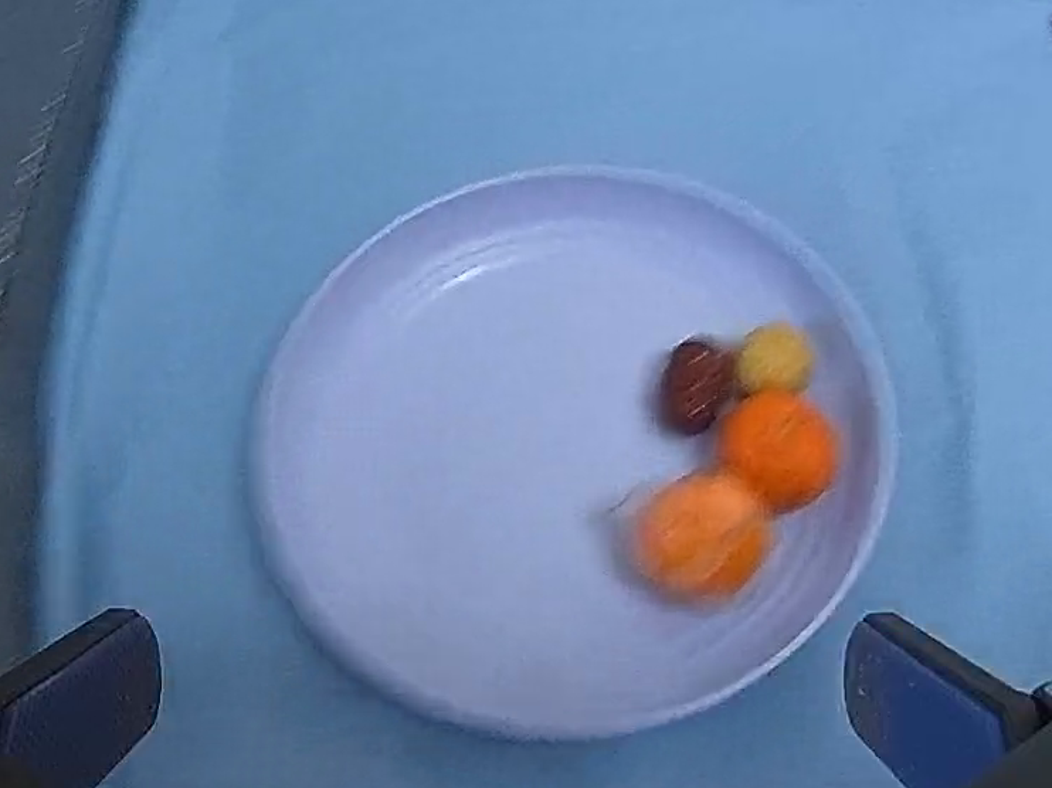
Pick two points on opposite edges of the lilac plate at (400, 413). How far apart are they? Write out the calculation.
True size ≈ 19.9 cm
Opposite edges: (254, 509), (879, 403)
Size in the image = √((879 − 254)² + (509 − 403)²) = 634 px
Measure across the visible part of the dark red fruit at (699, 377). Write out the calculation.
True size ≈ 2.9 cm
Opposite edges: (674, 428), (715, 347)
Size in the image = √((715 − 674)² + (428 − 347)²) = 91 px
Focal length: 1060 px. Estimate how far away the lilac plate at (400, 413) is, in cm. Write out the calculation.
Distance = focal length × true size / size in the image = 1060 × 19.9 / 634 = 33.3 cm
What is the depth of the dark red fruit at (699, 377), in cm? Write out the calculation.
Distance = focal length × true size / size in the image = 1060 × 2.9 / 91 = 33.8 cm
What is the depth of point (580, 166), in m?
0.374
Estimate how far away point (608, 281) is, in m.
0.369
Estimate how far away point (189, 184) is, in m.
0.421
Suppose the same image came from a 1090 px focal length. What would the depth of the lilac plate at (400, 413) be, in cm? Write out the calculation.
Distance = focal length × true size / size in the image = 1090 × 19.9 / 634 = 34.2 cm
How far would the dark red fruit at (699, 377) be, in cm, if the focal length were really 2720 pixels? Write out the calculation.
Distance = focal length × true size / size in the image = 2720 × 2.9 / 91 = 86.7 cm
